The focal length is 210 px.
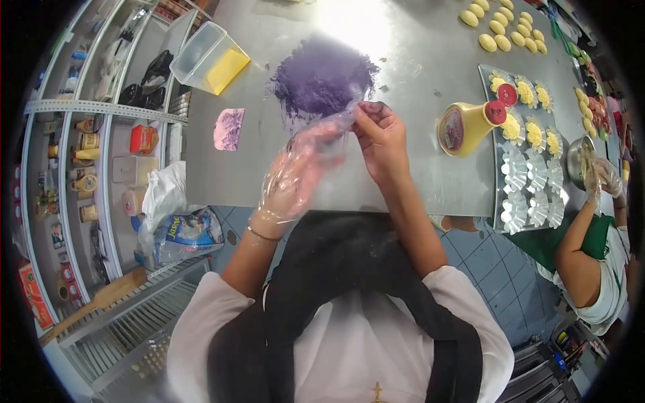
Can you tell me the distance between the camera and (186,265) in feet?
4.541

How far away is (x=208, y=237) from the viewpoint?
1434 mm

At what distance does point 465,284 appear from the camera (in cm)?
27.1

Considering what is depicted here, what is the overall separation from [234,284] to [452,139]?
48.3 centimetres

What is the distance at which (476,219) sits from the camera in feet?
2.835

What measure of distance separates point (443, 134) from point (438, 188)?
0.409 ft

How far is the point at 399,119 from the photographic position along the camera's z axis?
0.260 metres

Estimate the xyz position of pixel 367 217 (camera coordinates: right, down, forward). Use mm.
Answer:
(86, 20, 440)

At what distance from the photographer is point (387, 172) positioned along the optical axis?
264mm

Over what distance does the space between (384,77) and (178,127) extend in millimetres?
1577

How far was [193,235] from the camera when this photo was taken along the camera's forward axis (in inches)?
50.63

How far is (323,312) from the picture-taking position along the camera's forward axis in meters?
0.191

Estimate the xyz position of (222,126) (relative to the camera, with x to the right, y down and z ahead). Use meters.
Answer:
(-0.286, -0.222, 0.481)

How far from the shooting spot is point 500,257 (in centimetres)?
124.4

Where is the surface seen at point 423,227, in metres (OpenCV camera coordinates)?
(0.152, 0.031, 0.302)

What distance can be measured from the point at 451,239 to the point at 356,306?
137.0 centimetres
